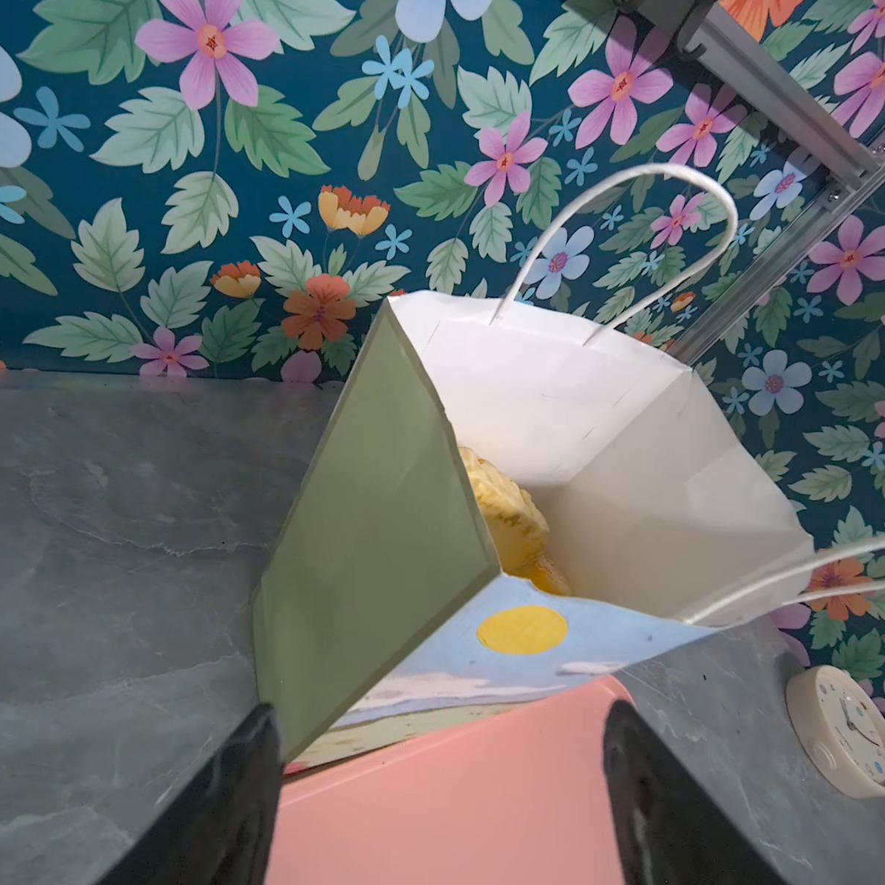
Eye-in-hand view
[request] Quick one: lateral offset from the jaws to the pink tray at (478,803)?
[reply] 2.6 cm to the right
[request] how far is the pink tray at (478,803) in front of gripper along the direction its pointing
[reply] 14.9 cm
